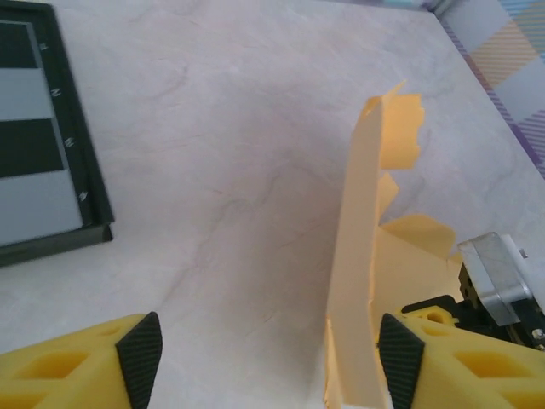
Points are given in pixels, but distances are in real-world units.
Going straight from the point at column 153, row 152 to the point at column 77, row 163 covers 7.7 centimetres.
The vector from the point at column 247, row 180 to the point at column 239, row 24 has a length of 21.2 centimetres.
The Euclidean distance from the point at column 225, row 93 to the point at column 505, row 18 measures 62.5 centimetres.
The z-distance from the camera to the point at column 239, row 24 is 39.9 centimetres.
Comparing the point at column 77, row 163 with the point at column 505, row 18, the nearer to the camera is the point at column 77, row 163.
